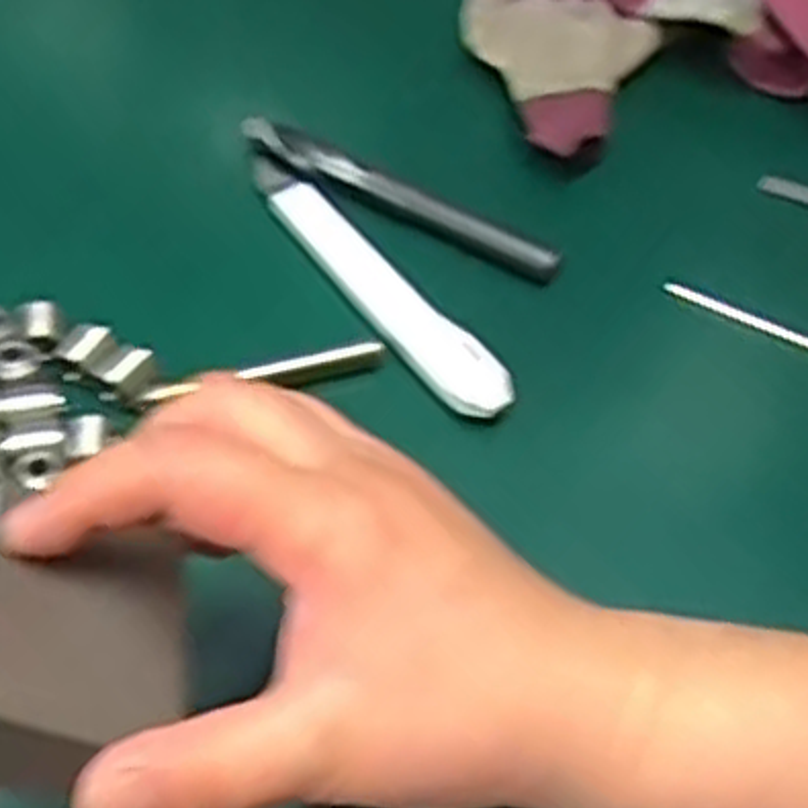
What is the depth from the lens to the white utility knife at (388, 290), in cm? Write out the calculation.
Opposite edges: (249, 161), (508, 408)
Real size parallel to the image plane: about 12.6 cm
Size in pixels = sqrt((508 - 249)^2 + (408 - 161)^2) = 358 px
Focal length: about 1290 px
Distance = focal length * real size / size in pixels = 1290 * 12.6 / 358 = 45.4 cm
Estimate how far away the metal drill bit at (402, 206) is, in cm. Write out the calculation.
Opposite edges: (241, 126), (555, 273)
Real size parallel to the image plane: about 12.7 cm
Size in pixels = sqrt((555 - 241)^2 + (273 - 126)^2) = 347 px
Distance = focal length * real size / size in pixels = 1290 * 12.7 / 347 = 47.2 cm
